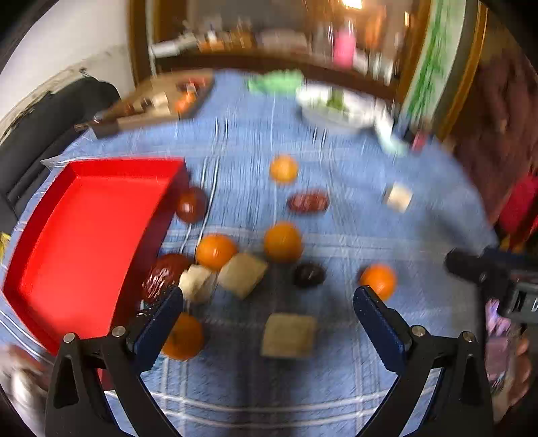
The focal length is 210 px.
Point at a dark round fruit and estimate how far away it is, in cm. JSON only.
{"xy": [309, 275], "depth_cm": 15.9}
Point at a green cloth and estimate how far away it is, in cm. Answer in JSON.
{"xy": [282, 82], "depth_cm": 44.6}
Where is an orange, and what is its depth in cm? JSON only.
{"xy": [184, 343], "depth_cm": 11.2}
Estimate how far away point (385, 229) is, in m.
0.22
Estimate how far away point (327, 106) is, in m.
0.32
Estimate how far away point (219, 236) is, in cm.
16.4
